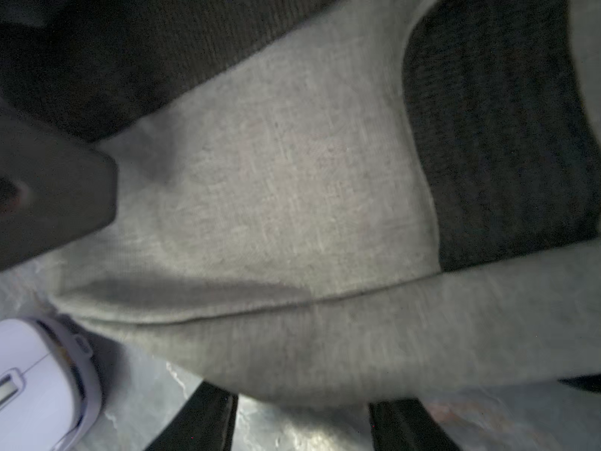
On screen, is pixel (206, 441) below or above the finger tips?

Pixel (206, 441) appears below the finger tips in the photo.

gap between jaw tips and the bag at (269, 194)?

Around 2.4 in, I'd say.

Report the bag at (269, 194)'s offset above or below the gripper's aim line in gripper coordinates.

The gripper's vertical error to the bag at (269, 194), expressed in its own frame, is 2.4 in up.

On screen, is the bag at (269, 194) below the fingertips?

No.

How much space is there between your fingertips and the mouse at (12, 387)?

The fingertips are 4.2 in from the mouse at (12, 387).

